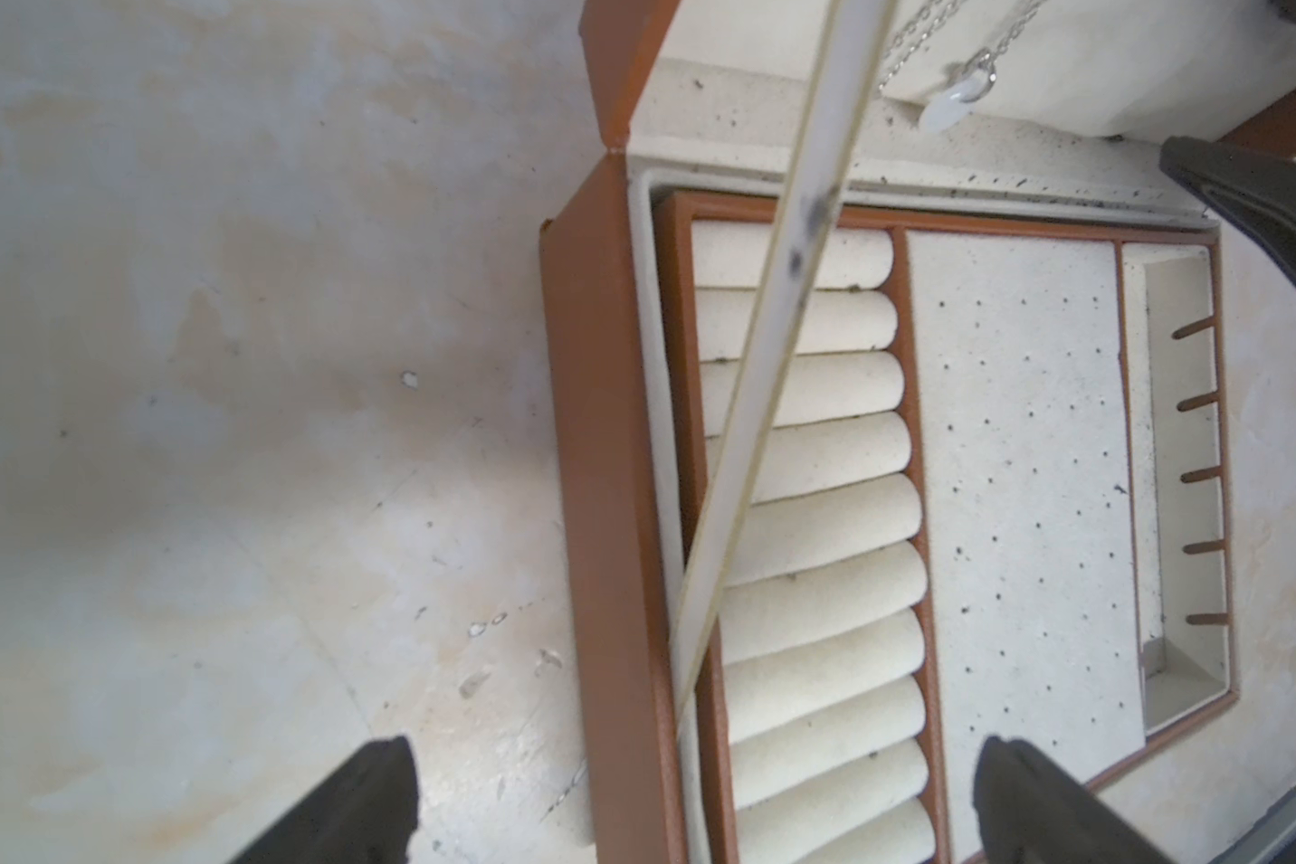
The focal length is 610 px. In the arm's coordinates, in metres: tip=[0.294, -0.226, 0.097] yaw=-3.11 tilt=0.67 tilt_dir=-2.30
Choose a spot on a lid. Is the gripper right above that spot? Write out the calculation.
Lid: pixel (1155, 51)
Going straight down, the gripper lands at: (536, 607)
Gap right in the picture ≈ 0.137 m
Gap up in the picture ≈ 0.137 m
Picture right, in the arm's axes = (cos(yaw), sin(yaw)) = (cos(-3.11), sin(-3.11)) = (-1.000, -0.032)
Picture up, in the arm's axes = (-sin(yaw), cos(yaw)) = (0.032, -1.000)
Move = gap right × picture right + gap up × picture up = 0.137 × (-1.000, -0.032) + 0.137 × (0.032, -1.000) = (-0.133, -0.141) m
Goal = tip + move = (0.294, -0.226) + (-0.133, -0.141) = (0.161, -0.367) m
Distance to move = √((-0.133)² + (-0.141)²) = 0.194 m
Lined up (within 0.02 m)? 0.194 ≥ 0.02, so no
